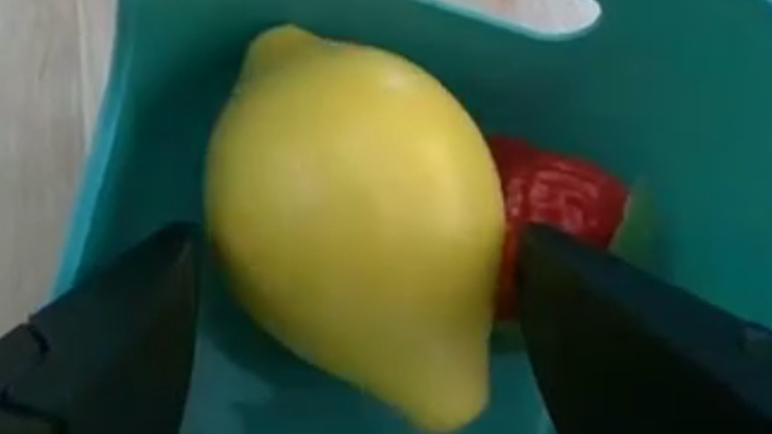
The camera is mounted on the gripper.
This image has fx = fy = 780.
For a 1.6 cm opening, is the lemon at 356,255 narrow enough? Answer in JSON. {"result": false}
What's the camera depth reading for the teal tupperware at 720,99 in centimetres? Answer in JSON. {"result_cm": 11.5}
